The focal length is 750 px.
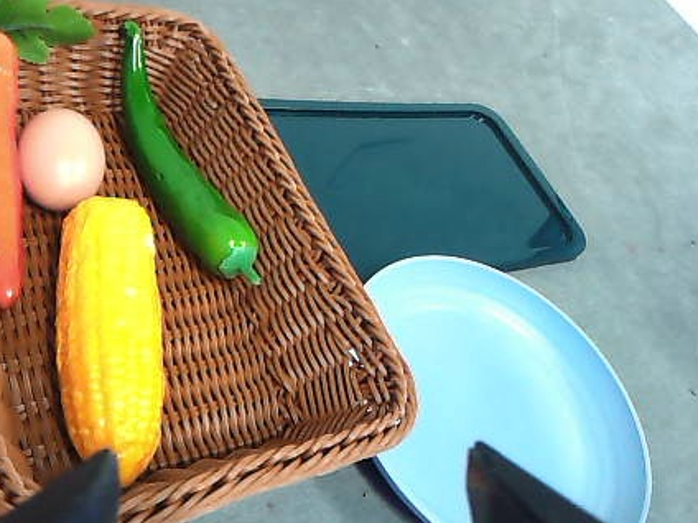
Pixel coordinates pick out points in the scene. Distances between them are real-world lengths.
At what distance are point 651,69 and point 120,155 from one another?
0.693m

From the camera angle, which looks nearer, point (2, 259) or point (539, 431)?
point (2, 259)

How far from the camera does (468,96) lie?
0.680 m

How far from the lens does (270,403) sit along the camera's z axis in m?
0.374

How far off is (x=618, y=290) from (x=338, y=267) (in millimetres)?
302

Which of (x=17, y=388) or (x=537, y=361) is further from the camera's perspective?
(x=537, y=361)

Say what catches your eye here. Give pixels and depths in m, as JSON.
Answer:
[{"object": "plate", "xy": [514, 393], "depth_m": 0.469}, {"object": "green pepper", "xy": [181, 186], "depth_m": 0.401}, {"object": "brown wicker basket", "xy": [300, 369], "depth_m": 0.379}, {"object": "orange-yellow corn", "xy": [111, 333], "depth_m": 0.305}]

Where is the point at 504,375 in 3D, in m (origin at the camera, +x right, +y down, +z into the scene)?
(0.097, 0.072, 0.473)

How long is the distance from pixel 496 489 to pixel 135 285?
24.6 centimetres

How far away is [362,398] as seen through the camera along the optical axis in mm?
357

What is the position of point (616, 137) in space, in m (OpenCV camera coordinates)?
(0.259, -0.121, 0.757)

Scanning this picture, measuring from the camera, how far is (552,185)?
2.133 feet

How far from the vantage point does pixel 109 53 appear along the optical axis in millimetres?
433

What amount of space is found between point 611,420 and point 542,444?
0.051m

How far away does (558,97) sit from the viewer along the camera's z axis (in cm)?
75.6

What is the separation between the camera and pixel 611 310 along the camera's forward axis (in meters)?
0.576

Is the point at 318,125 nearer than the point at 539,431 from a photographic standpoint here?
No

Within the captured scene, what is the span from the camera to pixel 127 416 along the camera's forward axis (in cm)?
29.2
